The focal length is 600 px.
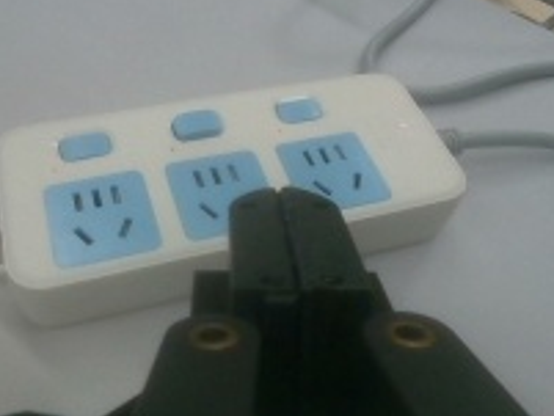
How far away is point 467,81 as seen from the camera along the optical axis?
0.989 feet

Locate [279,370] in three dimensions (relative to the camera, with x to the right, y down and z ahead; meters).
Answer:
(0.000, 0.022, 0.083)

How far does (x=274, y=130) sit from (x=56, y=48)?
12.8 cm

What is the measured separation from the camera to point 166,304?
21.1 cm

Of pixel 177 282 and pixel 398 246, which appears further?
pixel 398 246

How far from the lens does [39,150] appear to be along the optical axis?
208 mm

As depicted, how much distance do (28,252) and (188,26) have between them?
0.552 feet

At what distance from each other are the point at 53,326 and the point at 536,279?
7.18 inches

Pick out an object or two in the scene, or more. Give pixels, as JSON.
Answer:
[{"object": "power strip", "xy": [221, 191]}]

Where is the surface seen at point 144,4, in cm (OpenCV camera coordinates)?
(-7.1, -10.9, 31.4)

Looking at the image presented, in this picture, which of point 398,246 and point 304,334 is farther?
point 398,246

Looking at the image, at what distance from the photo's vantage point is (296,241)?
0.312ft

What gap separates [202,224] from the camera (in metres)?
0.199

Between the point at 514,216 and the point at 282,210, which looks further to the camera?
the point at 514,216

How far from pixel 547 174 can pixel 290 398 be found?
0.234 metres

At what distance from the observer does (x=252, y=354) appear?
70 mm

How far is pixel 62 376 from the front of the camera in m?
0.190

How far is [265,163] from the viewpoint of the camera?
0.220 meters
